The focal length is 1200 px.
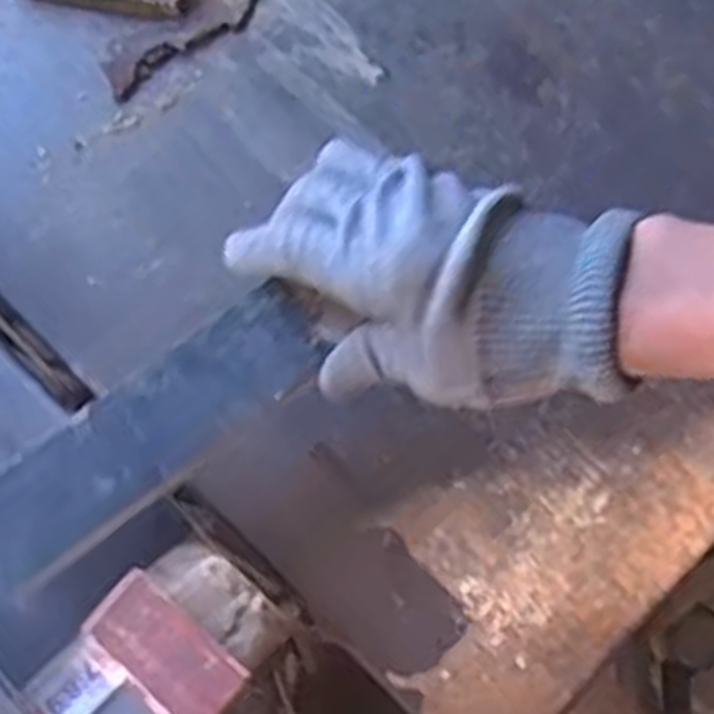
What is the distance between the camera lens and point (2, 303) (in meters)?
0.573

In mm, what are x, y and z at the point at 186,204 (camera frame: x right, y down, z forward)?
(-85, -76, 591)

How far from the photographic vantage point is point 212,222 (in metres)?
0.589

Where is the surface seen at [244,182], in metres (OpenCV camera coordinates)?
(-0.056, -0.087, 0.597)

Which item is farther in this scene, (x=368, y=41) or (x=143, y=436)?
(x=368, y=41)

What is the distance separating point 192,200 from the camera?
0.592 metres

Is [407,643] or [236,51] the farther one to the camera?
[236,51]

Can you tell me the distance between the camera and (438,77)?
0.619 m

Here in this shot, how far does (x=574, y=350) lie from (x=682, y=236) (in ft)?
0.183

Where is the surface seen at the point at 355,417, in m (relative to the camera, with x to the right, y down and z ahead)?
(-0.001, 0.028, 0.568)

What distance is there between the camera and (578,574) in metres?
0.558

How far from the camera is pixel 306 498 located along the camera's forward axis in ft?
1.840

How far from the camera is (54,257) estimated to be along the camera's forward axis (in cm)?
58.1

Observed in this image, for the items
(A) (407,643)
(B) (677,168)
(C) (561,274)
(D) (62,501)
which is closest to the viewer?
(C) (561,274)

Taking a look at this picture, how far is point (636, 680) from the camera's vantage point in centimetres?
67.5

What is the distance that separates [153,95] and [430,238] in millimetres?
230

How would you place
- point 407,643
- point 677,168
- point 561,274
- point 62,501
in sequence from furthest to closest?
point 677,168 > point 407,643 > point 62,501 > point 561,274

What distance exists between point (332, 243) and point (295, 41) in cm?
20.6

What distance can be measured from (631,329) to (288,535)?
0.666 feet

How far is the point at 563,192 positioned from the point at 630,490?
151mm

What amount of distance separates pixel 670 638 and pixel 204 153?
385mm

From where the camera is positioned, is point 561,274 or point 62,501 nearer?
point 561,274

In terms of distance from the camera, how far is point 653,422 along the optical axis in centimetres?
57.6
